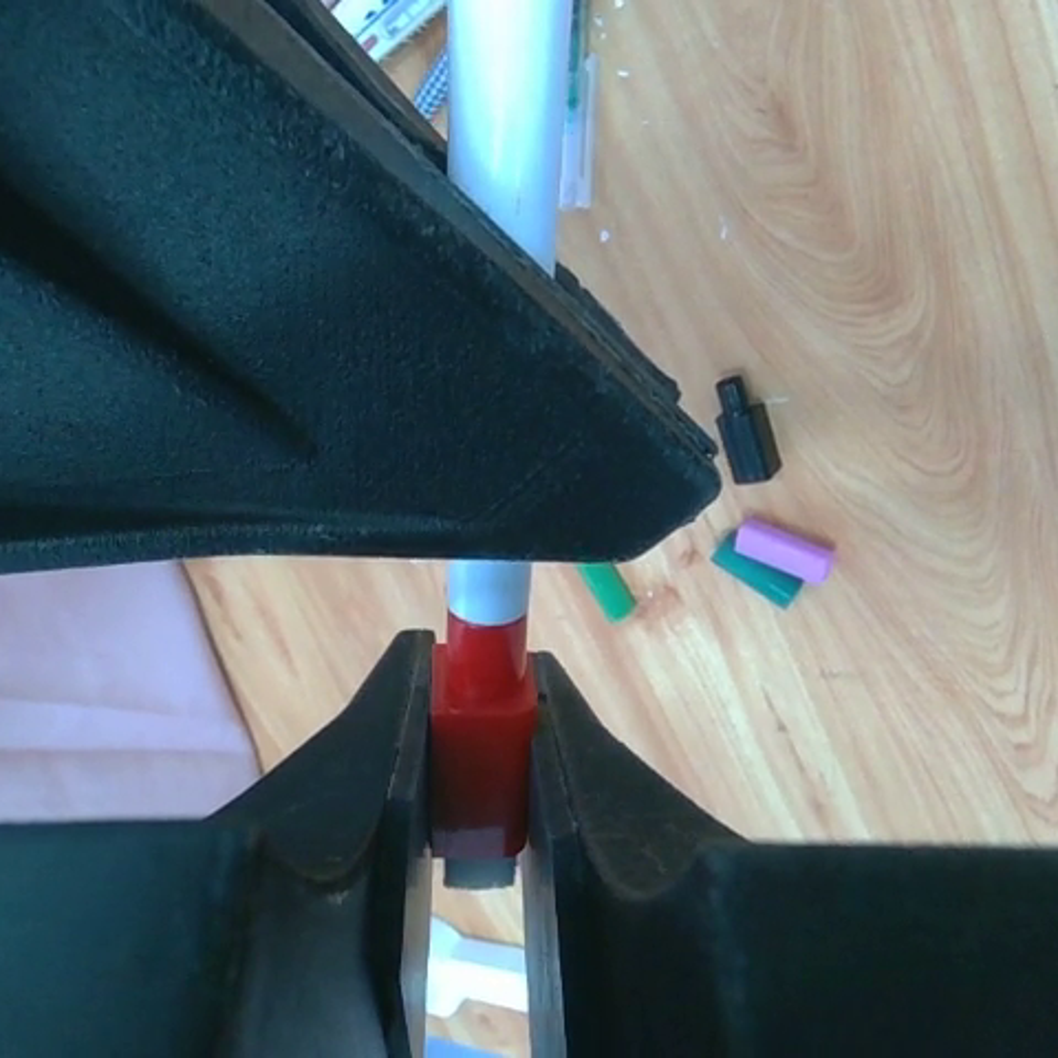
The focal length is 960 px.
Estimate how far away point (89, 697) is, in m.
0.541
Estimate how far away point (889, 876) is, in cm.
3.4
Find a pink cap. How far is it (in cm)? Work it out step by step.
Location: (768, 545)
Edge pixels: (737, 531), (830, 571)
Size in the image = √((830 - 737)² + (571 - 531)²) = 101 px
Actual size ≈ 3.2 cm
Distance from the camera = focal length · actual size / size in the image = 960 · 3.2 / 101 = 30.4 cm
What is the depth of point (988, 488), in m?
0.271
